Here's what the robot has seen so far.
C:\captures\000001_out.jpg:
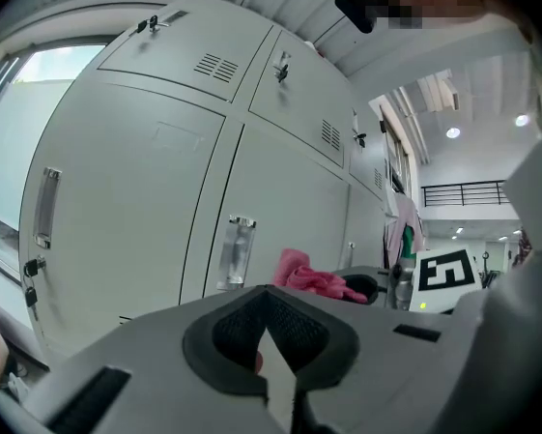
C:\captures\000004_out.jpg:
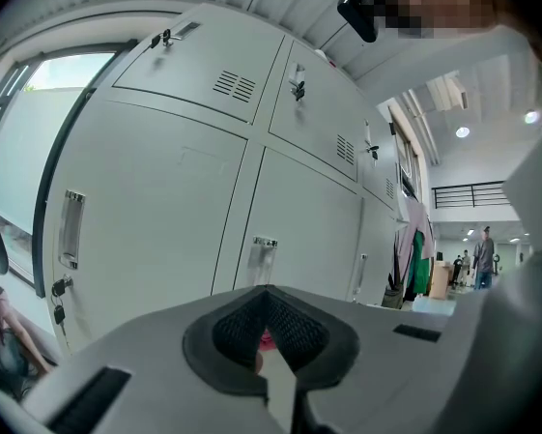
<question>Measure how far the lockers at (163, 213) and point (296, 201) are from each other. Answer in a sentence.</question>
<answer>Measured in 3D, the distance from the lockers at (163, 213) to point (296, 201) is 20.9cm.</answer>
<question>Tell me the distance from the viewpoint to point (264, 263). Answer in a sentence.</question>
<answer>The distance from the camera to point (264, 263) is 22.4cm.</answer>
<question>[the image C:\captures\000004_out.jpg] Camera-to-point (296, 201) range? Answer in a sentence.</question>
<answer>Point (296, 201) appears at a camera distance of 25.5cm.</answer>
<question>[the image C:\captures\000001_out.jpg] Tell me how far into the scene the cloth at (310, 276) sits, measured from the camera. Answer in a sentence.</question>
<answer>The depth at the cloth at (310, 276) is 15.1cm.</answer>
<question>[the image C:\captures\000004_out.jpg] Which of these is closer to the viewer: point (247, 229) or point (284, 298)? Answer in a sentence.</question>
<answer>Of point (247, 229) and point (284, 298), the camera is closer to point (284, 298).</answer>
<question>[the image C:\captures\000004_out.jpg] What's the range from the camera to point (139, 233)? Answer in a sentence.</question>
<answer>In camera coordinates, point (139, 233) has a depth of 14.5cm.</answer>
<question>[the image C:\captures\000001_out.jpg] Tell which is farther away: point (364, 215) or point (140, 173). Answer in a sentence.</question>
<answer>Comparing how far point (364, 215) and point (140, 173) are from the camera, the farther is point (364, 215).</answer>
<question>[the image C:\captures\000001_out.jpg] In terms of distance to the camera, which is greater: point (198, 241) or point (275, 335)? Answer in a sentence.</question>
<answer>Between point (275, 335) and point (198, 241), the one that lies farther from the camera is point (198, 241).</answer>
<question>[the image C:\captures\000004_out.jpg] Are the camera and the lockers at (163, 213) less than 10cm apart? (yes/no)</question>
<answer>no</answer>
